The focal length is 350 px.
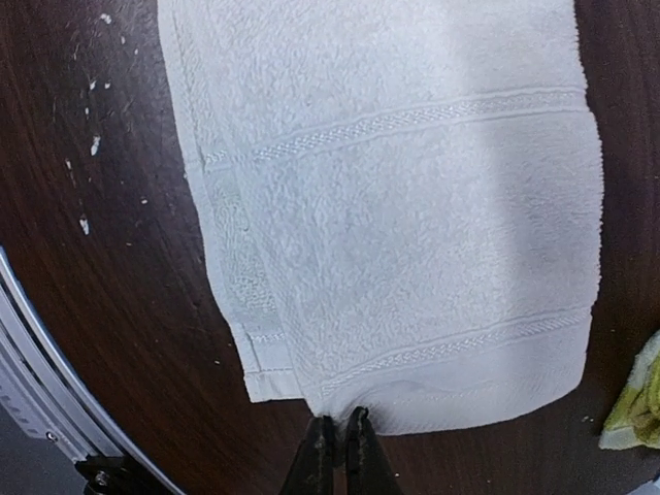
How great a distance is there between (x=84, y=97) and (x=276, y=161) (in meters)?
0.08

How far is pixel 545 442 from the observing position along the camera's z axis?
153 mm

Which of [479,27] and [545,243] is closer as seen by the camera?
[479,27]

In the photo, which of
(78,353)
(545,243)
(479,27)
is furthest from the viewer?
(78,353)

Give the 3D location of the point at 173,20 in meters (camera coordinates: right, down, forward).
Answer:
(-0.052, -0.072, 0.088)

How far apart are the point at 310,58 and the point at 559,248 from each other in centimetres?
10.8

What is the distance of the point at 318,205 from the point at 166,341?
0.287 ft

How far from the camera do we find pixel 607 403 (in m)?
0.14

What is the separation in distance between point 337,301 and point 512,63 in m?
0.10

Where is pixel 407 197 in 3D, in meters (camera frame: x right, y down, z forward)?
(0.023, -0.015, 0.106)

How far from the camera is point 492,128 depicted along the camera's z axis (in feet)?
0.32

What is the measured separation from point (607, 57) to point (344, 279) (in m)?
0.13

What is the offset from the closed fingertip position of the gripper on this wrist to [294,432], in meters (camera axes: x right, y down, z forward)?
(-0.021, 0.034, 0.056)

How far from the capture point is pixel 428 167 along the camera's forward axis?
4.06 inches

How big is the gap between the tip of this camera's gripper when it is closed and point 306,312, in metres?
0.04

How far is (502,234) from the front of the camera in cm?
11.0

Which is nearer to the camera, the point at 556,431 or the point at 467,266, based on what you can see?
the point at 467,266

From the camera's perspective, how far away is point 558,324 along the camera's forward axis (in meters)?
0.12

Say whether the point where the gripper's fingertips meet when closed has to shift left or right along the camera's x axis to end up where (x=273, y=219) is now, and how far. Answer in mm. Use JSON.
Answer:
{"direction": "left", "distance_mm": 21}

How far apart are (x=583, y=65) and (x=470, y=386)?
12.7cm

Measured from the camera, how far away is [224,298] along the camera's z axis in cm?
12.1

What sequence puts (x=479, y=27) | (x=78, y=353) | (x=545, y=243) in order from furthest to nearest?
1. (x=78, y=353)
2. (x=545, y=243)
3. (x=479, y=27)

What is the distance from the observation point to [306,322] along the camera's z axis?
12.1 cm

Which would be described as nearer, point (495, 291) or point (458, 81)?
point (458, 81)

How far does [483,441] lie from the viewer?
150mm

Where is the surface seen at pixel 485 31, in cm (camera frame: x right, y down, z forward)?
(4.6, -6.6, 8.7)

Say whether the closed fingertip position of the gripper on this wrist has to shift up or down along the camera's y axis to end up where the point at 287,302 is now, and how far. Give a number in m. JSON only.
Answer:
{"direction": "up", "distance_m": 0.035}
